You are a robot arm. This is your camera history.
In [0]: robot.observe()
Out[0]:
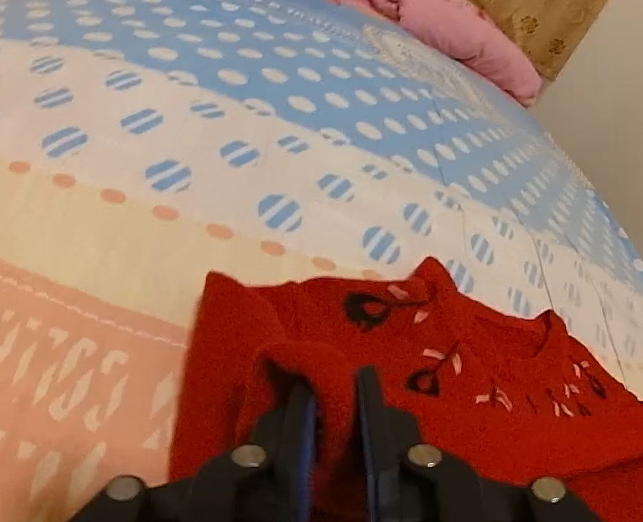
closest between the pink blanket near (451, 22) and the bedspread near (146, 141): the bedspread
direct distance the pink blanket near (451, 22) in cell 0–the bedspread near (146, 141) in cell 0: 1050 millimetres
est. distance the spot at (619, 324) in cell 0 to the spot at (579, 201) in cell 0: 347 millimetres
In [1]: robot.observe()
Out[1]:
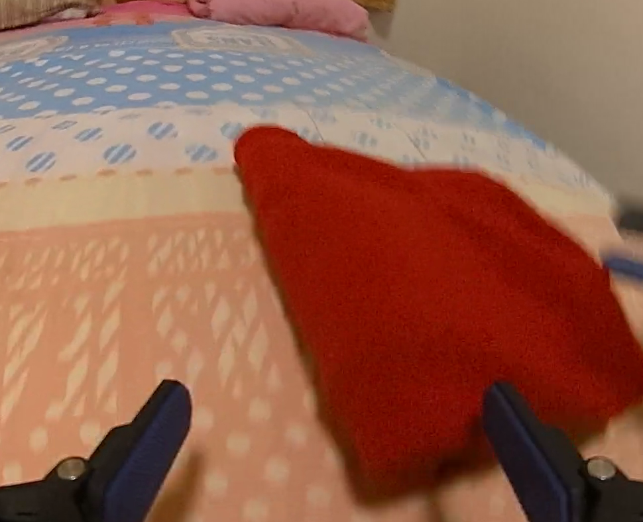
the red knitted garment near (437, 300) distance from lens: 165 millimetres
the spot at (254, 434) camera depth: 153 millimetres
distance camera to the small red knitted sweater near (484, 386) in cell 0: 221 millimetres
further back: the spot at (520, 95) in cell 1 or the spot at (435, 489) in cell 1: the spot at (520, 95) in cell 1
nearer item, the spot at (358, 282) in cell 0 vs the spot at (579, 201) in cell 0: the spot at (358, 282) in cell 0
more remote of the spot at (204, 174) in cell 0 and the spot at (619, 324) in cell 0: the spot at (619, 324) in cell 0
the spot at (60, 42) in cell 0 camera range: 278 millimetres
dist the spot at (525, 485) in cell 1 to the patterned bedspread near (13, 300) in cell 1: 241 millimetres
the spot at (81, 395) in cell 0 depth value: 135 millimetres
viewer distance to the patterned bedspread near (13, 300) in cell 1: 174 millimetres
